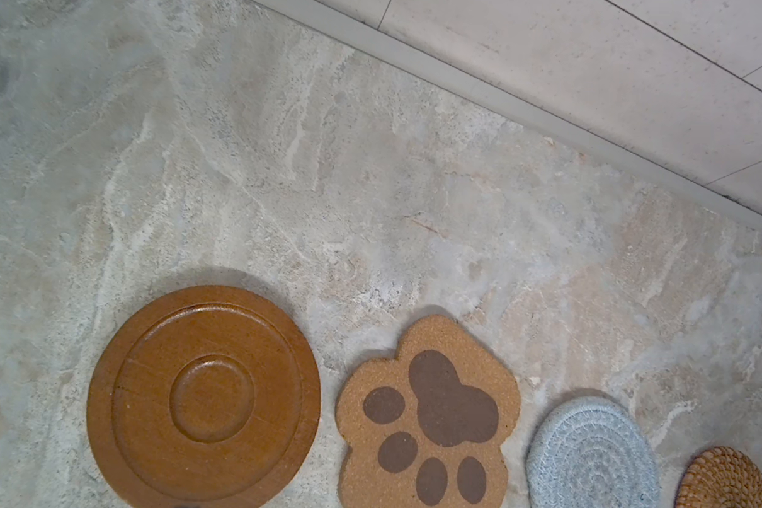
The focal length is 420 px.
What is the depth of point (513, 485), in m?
0.268
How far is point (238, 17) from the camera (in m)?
0.257
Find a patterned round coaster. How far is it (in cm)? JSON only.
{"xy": [591, 461], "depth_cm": 28.2}
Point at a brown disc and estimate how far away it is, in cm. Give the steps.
Pixel: (204, 388)
Edge pixels: (89, 389), (318, 419)
Span in pixels = √((318 − 89)² + (419 − 389)²) = 231 px
True span ≈ 10.9 cm
Distance from the camera = focal length × true span ÷ span in pixels = 420 × 10.9 ÷ 231 = 19.8 cm
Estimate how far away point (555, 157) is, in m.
0.320
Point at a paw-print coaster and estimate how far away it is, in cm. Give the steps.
Pixel: (427, 409)
Edge pixels: (352, 374), (499, 505)
Span in pixels = √((499 − 352)² + (505 − 374)²) = 197 px
True span ≈ 11.8 cm
Distance from the camera = focal length × true span ÷ span in pixels = 420 × 11.8 ÷ 197 = 25.2 cm
